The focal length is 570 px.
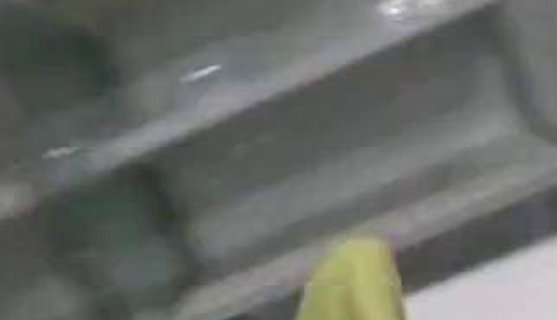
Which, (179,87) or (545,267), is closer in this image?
(545,267)

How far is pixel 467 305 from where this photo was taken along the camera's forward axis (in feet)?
1.839

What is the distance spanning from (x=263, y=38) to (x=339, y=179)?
0.393 meters

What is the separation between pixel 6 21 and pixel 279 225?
0.736 m

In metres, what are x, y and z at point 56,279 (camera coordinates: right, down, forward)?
(-0.589, 0.323, 1.578)

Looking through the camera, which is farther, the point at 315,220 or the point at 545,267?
the point at 315,220

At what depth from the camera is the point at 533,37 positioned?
1.359 m

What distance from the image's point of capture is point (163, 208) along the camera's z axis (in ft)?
4.831

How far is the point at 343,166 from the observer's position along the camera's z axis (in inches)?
57.24

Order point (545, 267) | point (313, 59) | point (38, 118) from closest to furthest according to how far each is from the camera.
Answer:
point (545, 267) → point (313, 59) → point (38, 118)

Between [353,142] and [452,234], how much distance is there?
0.345m

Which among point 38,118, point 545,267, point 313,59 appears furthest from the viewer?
point 38,118

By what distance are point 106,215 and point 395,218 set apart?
596mm

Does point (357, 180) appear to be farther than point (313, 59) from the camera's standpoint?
Yes

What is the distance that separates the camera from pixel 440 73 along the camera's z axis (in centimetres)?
139.5

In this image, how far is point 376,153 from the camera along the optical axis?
4.723 ft

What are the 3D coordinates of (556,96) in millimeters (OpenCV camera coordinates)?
(686, -160, 1361)

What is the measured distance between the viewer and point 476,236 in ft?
4.619

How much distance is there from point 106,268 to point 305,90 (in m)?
0.637

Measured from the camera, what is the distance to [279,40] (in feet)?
4.791

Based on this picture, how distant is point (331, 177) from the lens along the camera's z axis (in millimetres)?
1459

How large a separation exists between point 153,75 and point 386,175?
634mm

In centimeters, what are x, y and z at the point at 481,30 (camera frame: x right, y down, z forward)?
(49.3, -31.3, 137.0)
